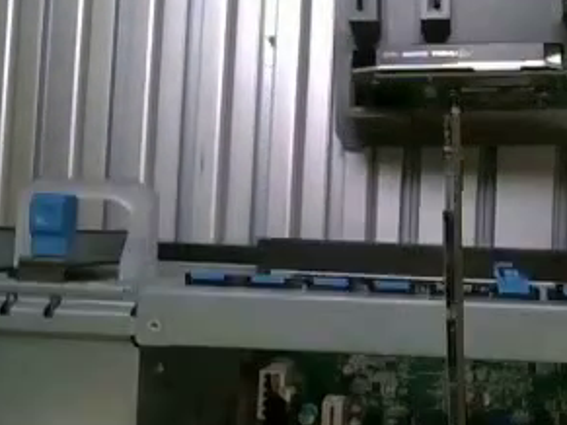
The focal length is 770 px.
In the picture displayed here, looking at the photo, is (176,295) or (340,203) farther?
(340,203)

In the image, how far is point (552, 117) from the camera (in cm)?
37.2

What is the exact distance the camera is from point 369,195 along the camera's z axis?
15.61 inches

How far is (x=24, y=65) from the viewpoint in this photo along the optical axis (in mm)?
433

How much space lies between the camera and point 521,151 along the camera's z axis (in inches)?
15.09

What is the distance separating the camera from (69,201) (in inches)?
10.13

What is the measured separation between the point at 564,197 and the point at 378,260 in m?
0.10

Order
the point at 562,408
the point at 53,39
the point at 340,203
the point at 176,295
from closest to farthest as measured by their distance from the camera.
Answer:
the point at 176,295, the point at 562,408, the point at 340,203, the point at 53,39

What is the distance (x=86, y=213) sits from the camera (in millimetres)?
286

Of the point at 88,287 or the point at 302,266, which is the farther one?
the point at 302,266

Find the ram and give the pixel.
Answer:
(453, 322)

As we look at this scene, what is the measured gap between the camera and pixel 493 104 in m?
0.35

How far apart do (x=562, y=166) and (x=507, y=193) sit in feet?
0.10

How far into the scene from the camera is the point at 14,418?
0.25 meters

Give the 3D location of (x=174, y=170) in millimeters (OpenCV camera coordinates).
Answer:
(-56, -22, 414)

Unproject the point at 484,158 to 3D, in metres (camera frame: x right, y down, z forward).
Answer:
(0.104, -0.028, 0.387)

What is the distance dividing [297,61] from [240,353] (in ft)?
0.50

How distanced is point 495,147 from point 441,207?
0.04 m
